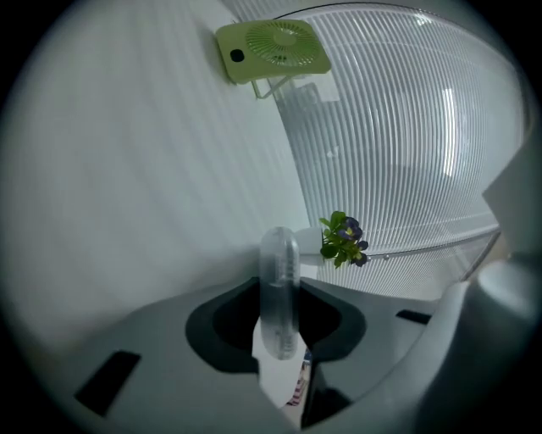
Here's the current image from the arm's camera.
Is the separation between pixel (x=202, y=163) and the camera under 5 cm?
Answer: no
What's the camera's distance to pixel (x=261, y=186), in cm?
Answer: ~19.4 cm
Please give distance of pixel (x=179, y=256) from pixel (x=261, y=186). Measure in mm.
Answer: ~149 mm
